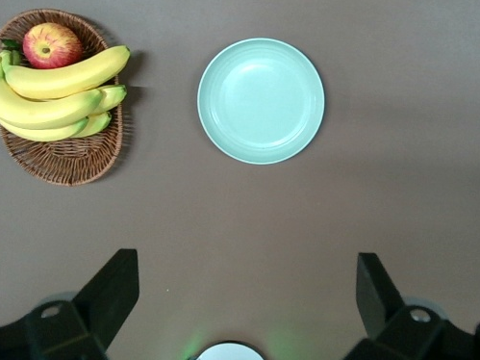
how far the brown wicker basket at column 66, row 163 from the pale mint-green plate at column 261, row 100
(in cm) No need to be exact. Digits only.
35

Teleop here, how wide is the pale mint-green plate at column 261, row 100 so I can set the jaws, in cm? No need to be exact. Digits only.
20

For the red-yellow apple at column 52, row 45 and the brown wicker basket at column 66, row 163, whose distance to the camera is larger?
brown wicker basket

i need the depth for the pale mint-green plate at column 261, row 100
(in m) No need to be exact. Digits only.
0.60

